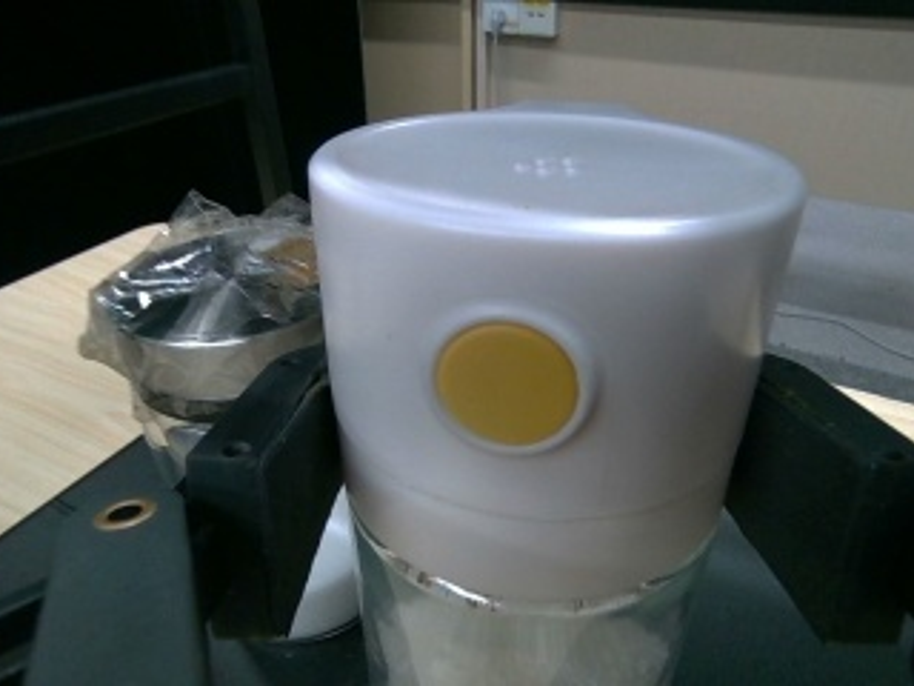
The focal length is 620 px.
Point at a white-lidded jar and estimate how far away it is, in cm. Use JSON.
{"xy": [552, 244], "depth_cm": 4.9}
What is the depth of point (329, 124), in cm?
118.1
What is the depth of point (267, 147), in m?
0.26
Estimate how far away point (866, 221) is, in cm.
202.9
